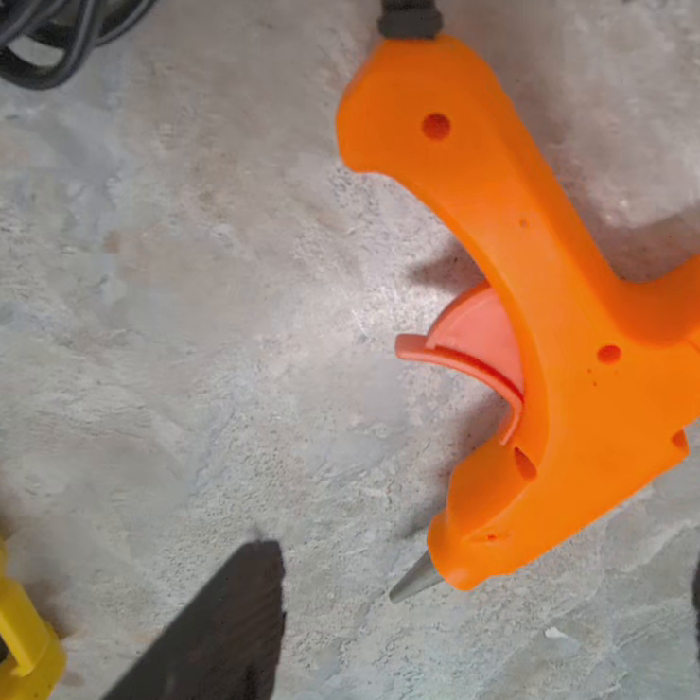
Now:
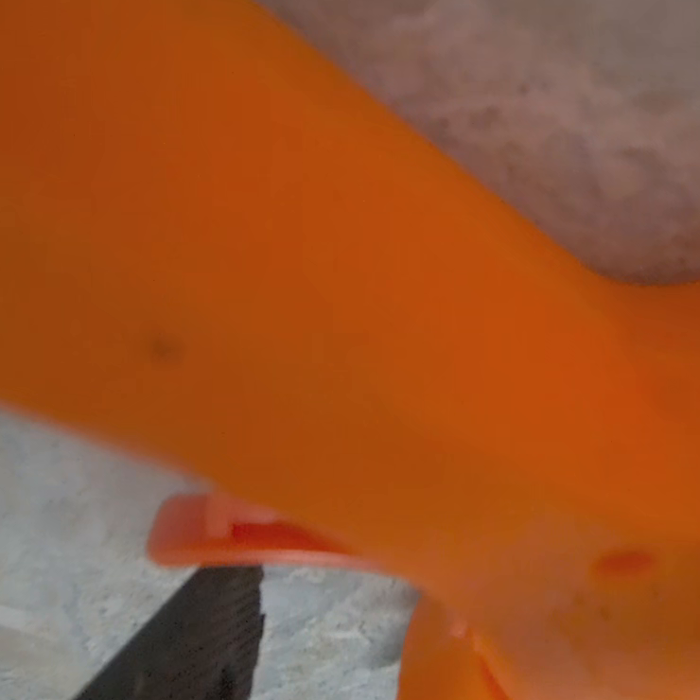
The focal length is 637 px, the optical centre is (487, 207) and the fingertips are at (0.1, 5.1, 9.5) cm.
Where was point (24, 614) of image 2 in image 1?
[181, 433]
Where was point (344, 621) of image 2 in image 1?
[382, 478]
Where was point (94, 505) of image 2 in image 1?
[293, 347]
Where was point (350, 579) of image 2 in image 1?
[405, 439]
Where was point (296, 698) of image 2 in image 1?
[311, 556]
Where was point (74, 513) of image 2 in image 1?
[276, 351]
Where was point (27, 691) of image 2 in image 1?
[119, 519]
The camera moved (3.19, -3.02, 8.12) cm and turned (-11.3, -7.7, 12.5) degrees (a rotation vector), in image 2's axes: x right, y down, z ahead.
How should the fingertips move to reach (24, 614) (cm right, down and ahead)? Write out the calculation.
Match in image 1: (181, 433)
Lens distortion: small
Without the rotation = (181, 433) rotated by (11.3, 7.7, -12.5) degrees = (330, 338)
Parallax in x = 330 − 24 = 306 px
Pixels from centre = 330 − 487 = -157 px
Depth = (focal length × move right − pixels from centre × move ahead) / parallax = (637 × 3.19 − (-157) × 8.12) / 306 = (2032.03 − (-1274.84)) / 306 = 3306.87 / 306 = 10.8 cm
Right of the camera ≈ -7.9 cm
Down from the camera ≈ 6.4 cm
From the fingertips = (right, down, depth) − fingertips = (-7.9, 6.4, 10.8) − (0.1, 5.1, 9.5) = (-8.0, 1.3, 1.3) cm
Would closing now pinch that exact spot? no
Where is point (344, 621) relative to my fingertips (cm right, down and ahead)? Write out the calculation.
Match in image 1: (382, 478)
Lens distortion: small
Without the rotation = (382, 478) rotated by (11.3, 7.7, -12.5) degrees = (516, 345)
Parallax in y = 345 − 621 = -276 px
Pixels from centre = 345 − 207 = 138 px
Depth = (focal length × move down − pixels from centre × move ahead) / parallax = (637 × (-3.02) − 138 × 8.12) / (-276) = (-1923.74 − 1120.56) / (-276) = -3044.3 / (-276) = 11.0 cm
Right of the camera ≈ -2.4 cm
Down from the camera ≈ 6.6 cm
From the fingertips = (right, down, depth) − fingertips = (-2.4, 6.6, 11.0) − (0.1, 5.1, 9.5) = (-2.5, 1.5, 1.5) cm
Would closing now pinch that exact spot? no
